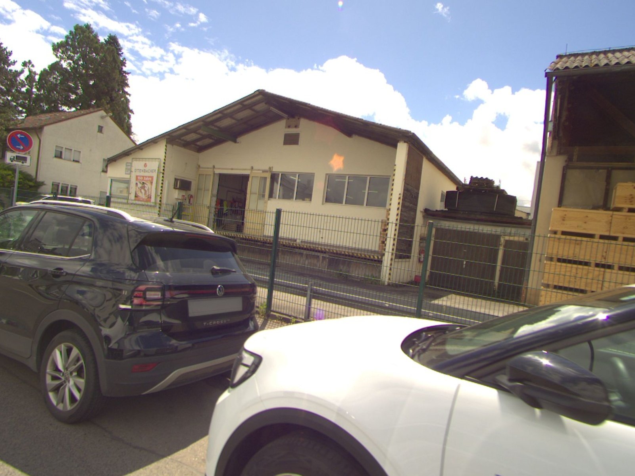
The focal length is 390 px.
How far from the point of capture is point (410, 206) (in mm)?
13728

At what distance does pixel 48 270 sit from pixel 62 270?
96 millimetres

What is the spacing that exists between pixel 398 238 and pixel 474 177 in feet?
14.1

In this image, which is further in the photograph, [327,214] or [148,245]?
[327,214]

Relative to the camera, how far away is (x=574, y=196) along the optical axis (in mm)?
11403

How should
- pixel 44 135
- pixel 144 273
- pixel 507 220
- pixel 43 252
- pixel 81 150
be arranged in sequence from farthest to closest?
pixel 81 150 → pixel 44 135 → pixel 507 220 → pixel 43 252 → pixel 144 273

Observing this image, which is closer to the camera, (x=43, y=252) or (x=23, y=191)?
(x=43, y=252)

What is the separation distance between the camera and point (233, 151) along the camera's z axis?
19.8m

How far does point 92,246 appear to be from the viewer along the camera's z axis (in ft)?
9.52

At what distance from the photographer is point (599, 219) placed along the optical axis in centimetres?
1040

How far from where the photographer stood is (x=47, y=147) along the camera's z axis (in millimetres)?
30048

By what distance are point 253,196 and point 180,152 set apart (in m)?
4.59

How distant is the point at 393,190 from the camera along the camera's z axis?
13206 mm

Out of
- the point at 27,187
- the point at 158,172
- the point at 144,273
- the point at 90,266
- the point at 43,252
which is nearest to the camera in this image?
the point at 144,273

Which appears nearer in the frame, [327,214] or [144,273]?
[144,273]

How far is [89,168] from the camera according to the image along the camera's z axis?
108 feet

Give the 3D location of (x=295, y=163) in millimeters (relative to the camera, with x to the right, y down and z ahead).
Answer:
(-1032, -3241, 17847)

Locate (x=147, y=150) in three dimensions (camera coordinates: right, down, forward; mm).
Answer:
(-8708, -4265, 19988)

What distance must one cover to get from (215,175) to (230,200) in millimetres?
3104

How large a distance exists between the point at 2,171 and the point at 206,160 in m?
17.4

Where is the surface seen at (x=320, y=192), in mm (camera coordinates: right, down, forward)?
(128, -1903, 17067)

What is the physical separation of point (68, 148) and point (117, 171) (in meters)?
14.1

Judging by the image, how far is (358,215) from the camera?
16114 millimetres
